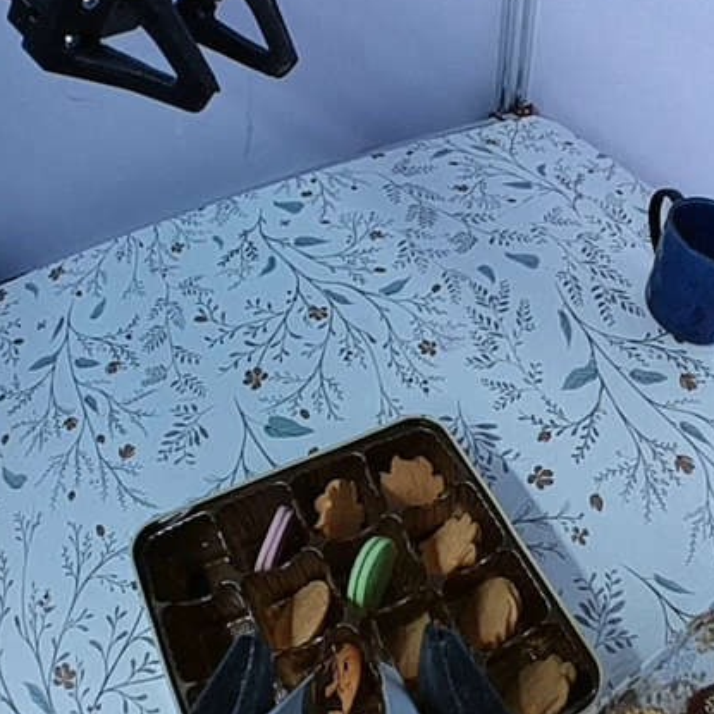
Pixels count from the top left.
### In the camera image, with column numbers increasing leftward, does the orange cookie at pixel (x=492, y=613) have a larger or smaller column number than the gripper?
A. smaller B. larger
A

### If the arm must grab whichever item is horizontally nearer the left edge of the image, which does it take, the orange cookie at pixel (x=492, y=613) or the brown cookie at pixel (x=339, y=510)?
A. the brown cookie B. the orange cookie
A

